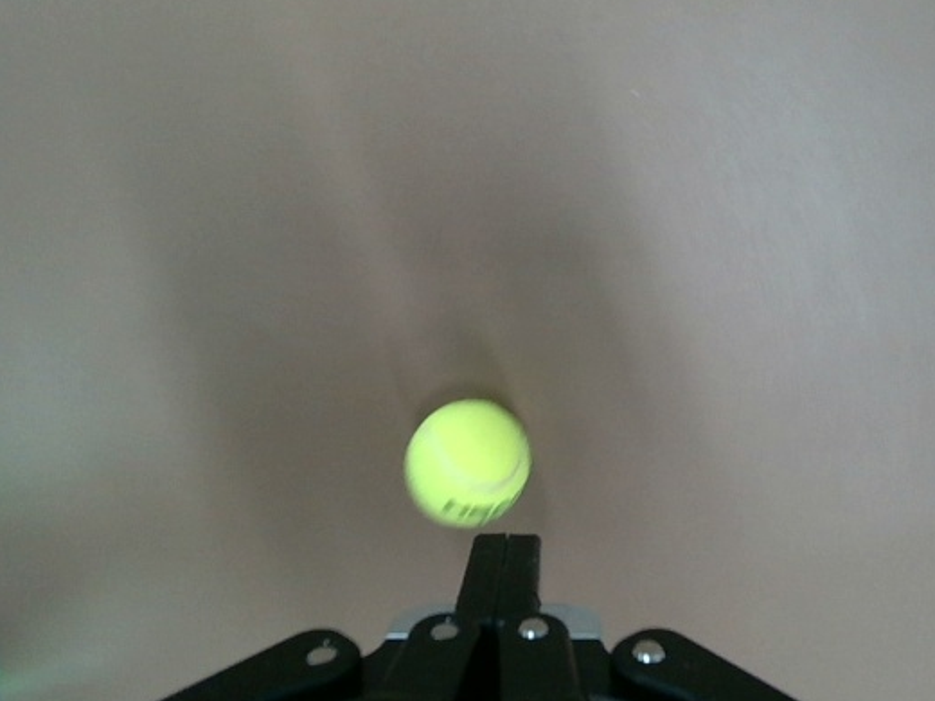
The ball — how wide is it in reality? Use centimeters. 6.8 centimetres
